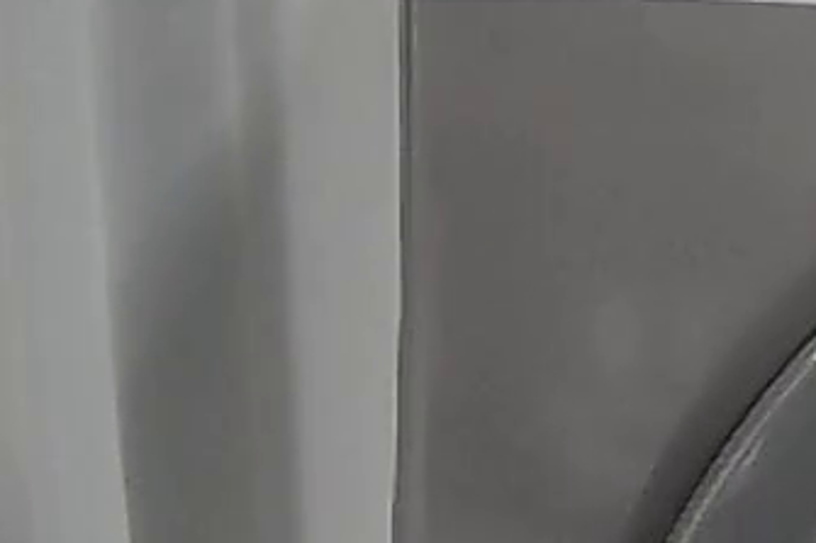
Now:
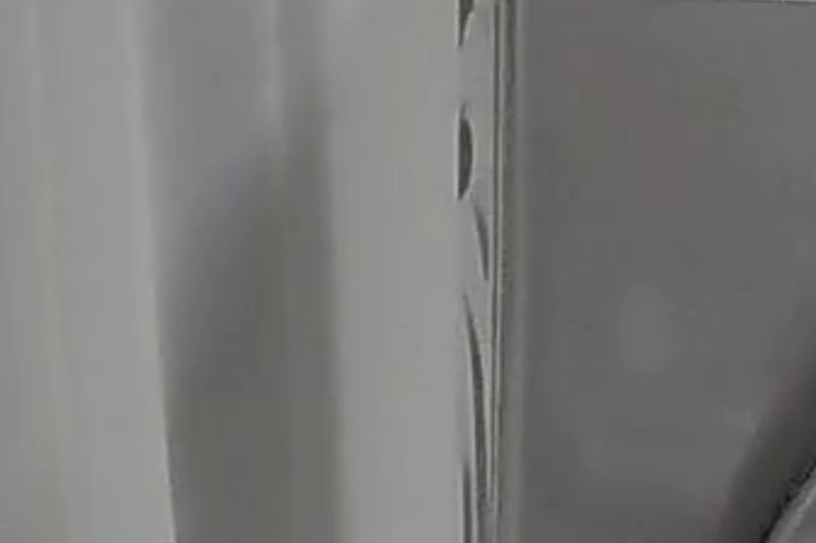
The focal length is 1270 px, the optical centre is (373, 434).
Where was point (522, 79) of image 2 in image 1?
[422, 78]
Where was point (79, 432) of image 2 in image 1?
[38, 431]
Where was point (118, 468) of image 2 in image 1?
[76, 467]
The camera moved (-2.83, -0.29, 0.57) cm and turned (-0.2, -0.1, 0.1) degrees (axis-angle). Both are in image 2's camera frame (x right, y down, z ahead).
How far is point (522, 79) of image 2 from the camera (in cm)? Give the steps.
Same point in image 1: (422, 78)
Lens distortion: too large to triangulate
Depth ≈ 35.6 cm
